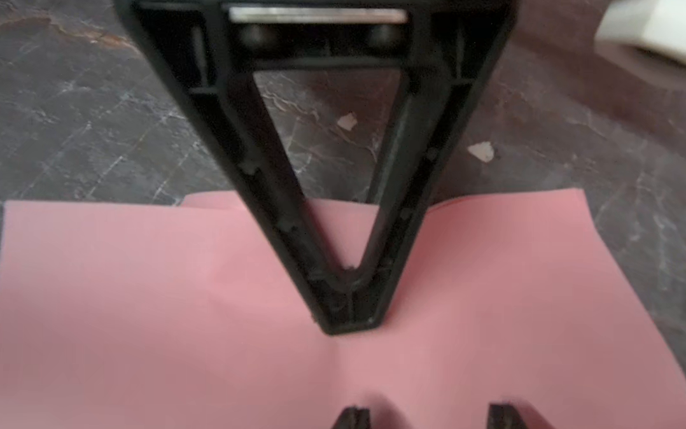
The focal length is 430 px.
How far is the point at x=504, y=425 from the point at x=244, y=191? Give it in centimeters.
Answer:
Approximately 6.8 cm.
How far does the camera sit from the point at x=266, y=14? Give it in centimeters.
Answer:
Approximately 6.8 cm.
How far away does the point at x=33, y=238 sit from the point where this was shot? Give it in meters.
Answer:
Approximately 0.138 m.
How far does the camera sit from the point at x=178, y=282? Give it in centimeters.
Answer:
Approximately 12.6 cm.
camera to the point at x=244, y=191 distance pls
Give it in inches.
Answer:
Approximately 3.5 in.
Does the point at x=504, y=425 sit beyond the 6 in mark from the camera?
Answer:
No.
